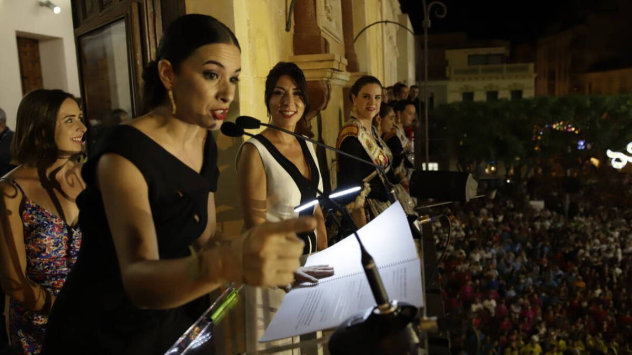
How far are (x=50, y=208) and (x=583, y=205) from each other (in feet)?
80.1

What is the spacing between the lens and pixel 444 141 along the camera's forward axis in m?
28.9

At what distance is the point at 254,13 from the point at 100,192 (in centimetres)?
218

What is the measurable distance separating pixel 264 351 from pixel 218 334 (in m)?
0.11

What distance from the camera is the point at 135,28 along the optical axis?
251cm

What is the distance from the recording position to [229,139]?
288cm

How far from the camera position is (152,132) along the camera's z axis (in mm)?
1093

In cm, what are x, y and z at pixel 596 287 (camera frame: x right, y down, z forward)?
(531, 208, 1016)

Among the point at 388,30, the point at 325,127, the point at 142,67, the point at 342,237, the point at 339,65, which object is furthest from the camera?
the point at 388,30

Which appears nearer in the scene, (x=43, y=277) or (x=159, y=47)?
(x=159, y=47)

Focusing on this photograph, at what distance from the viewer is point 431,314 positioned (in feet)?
4.45

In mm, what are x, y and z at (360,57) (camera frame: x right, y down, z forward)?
(599, -1617, 7246)

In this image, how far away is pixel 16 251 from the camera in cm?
189

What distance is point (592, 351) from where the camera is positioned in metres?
7.33

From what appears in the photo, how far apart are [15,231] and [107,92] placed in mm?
1369

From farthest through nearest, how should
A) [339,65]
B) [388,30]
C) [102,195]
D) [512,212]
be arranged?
[512,212] > [388,30] > [339,65] > [102,195]

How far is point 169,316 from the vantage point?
1.23 m

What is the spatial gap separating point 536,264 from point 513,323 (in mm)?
4615

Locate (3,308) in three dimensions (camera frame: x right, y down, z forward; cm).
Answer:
(-199, 84, 342)

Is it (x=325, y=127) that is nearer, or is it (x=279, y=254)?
(x=279, y=254)

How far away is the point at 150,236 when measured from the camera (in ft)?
3.14

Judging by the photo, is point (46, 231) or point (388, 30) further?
point (388, 30)

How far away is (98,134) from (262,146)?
1.45 meters
